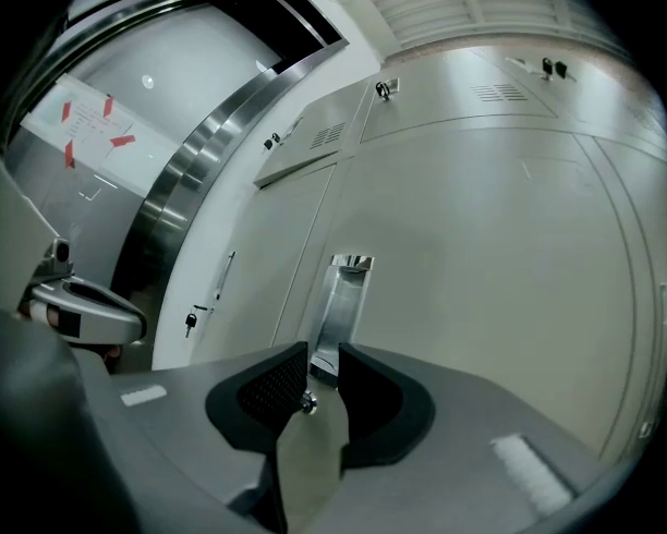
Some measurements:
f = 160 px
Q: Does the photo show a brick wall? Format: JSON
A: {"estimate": false}
Q: Find a small round lock. Give the pixel, then the depth in centimetres. Format: JSON
A: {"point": [307, 403], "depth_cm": 11}
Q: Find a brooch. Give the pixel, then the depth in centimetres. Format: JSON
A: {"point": null, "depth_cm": null}
Q: Has the handle at x=343, y=301 got more than 25 centimetres of space between it and the camera? Format: JSON
A: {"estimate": false}
Q: How far back from the lens is the surface at x=326, y=219, in centimetres? Roughly is fine. Format: JSON
A: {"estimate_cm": 18}
